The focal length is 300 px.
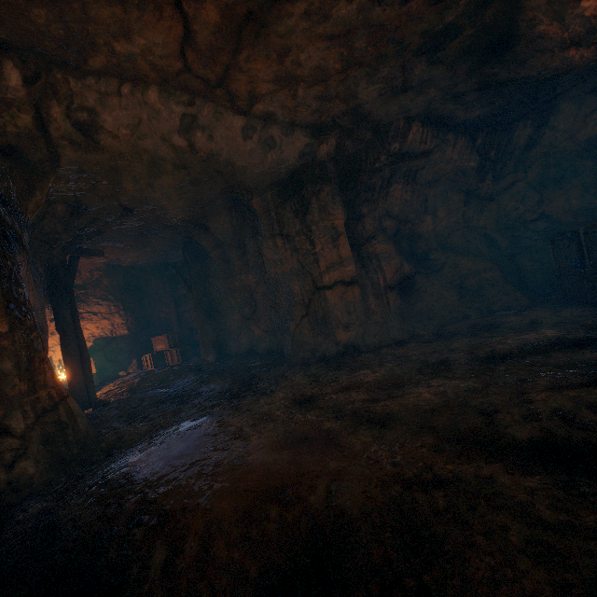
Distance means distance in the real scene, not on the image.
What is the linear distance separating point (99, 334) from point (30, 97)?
10.3 meters

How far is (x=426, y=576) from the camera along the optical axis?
4.88 feet

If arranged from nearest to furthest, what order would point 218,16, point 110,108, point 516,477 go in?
point 516,477, point 218,16, point 110,108

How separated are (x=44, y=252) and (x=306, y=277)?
570 centimetres

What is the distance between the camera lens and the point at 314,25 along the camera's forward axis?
166 inches

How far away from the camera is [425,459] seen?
2.33 m

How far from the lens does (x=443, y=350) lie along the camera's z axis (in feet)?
17.9

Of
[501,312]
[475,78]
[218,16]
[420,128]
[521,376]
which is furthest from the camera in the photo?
[501,312]

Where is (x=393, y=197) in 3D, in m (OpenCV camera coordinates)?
(2.73, -2.91, 8.59)

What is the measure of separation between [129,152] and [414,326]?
23.0ft

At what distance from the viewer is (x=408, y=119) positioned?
22.9ft

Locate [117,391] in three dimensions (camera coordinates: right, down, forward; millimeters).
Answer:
(-5470, 2798, 9000)

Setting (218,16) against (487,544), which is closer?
(487,544)

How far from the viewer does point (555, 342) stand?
14.8ft

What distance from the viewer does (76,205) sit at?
6.39m

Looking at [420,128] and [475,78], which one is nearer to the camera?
[475,78]

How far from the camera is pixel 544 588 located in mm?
1273

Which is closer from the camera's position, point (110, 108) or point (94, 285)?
point (110, 108)

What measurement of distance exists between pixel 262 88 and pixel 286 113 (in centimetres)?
86

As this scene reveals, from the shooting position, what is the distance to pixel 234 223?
28.6 ft

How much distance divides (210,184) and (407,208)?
5710 millimetres

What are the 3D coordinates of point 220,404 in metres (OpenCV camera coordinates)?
(-1.29, 1.75, 4.94)

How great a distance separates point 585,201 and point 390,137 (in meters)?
6.59
